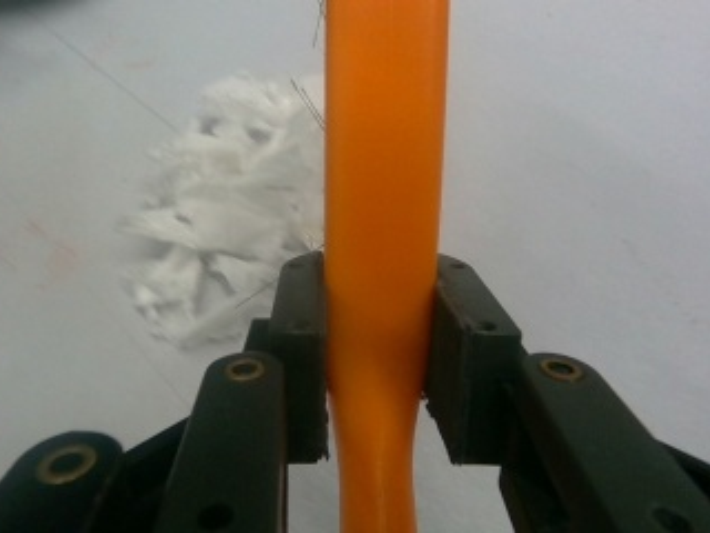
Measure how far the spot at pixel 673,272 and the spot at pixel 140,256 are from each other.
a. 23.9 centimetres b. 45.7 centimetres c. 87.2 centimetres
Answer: a. 23.9 centimetres
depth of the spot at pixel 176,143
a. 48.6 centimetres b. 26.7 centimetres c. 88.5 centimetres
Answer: b. 26.7 centimetres
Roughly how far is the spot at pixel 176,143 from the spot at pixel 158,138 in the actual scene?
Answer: 1.3 centimetres.
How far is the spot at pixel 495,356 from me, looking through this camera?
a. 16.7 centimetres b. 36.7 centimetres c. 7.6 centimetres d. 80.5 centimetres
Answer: c. 7.6 centimetres
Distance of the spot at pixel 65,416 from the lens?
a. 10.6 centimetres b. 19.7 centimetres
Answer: b. 19.7 centimetres
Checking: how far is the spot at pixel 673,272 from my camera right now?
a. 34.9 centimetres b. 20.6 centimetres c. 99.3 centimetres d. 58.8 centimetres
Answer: b. 20.6 centimetres
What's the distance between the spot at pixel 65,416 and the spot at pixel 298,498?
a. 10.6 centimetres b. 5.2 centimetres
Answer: a. 10.6 centimetres
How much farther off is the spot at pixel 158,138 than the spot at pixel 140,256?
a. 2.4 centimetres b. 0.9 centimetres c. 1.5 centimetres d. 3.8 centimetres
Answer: d. 3.8 centimetres
